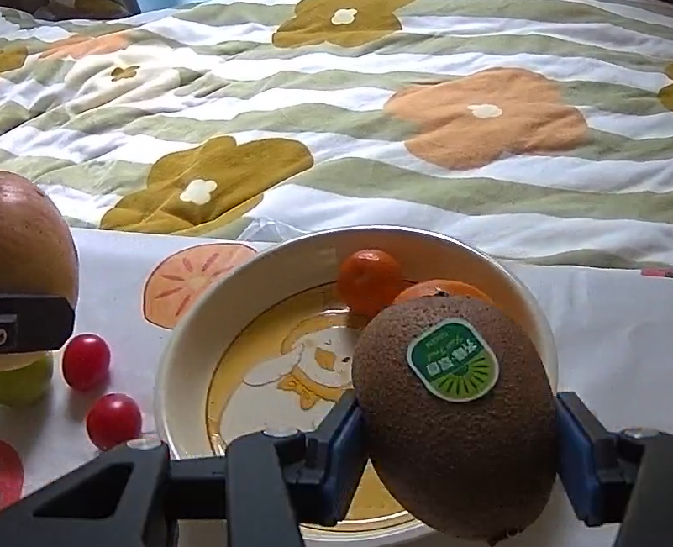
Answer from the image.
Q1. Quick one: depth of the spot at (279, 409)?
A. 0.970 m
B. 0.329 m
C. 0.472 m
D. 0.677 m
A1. B. 0.329 m

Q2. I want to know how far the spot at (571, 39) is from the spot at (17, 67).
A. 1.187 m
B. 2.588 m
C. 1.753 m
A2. A. 1.187 m

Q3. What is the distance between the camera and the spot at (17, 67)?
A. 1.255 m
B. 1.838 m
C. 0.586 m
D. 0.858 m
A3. A. 1.255 m

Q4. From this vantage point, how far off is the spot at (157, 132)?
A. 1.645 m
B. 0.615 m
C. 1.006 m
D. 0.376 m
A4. C. 1.006 m

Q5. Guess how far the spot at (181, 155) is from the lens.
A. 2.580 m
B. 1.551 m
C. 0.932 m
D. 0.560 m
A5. C. 0.932 m

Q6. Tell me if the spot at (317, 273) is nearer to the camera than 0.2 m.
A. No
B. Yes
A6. A. No

